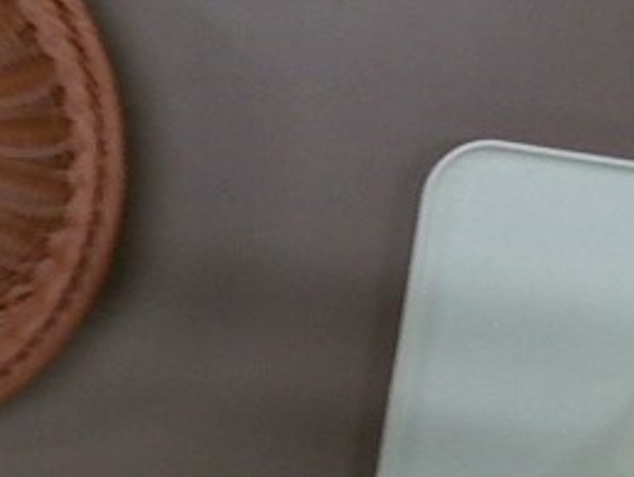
### From this vantage point, how far off is the surface at (197,350)?
1. 52.0 centimetres
2. 102.1 centimetres
3. 26.5 centimetres
4. 200.6 centimetres
1.

### From this vantage point, how far off is the surface at (124,424)?
1. 52.8 centimetres
2. 26.6 centimetres
3. 13.4 centimetres
1.

### From this vantage point, how far off is the surface at (490,372)?
1. 34.7 centimetres
2. 76.4 centimetres
3. 51.5 centimetres
3.

### From this vantage point, how far off is the surface at (197,264)?
1. 173.7 centimetres
2. 27.8 centimetres
3. 51.2 centimetres
4. 94.3 centimetres
3.

### From this vantage point, how far off is the surface at (249,254)?
1. 33.9 centimetres
2. 22.4 centimetres
3. 51.1 centimetres
3.

### From this vantage point, how far off is the surface at (28,438)?
1. 35.4 centimetres
2. 53.1 centimetres
2.

